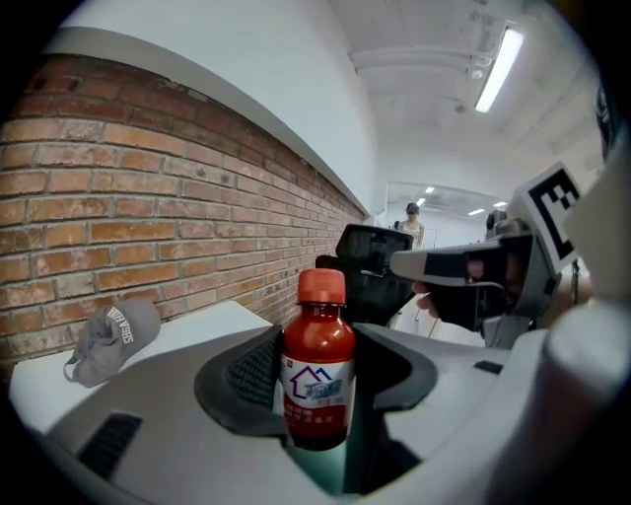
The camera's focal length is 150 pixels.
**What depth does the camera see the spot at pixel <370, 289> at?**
The camera is 26.3 inches from the spot at pixel <370, 289>.

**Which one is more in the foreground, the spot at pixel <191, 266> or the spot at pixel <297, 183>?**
The spot at pixel <191, 266> is closer to the camera.

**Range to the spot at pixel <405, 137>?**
Depth: 84.2 inches.

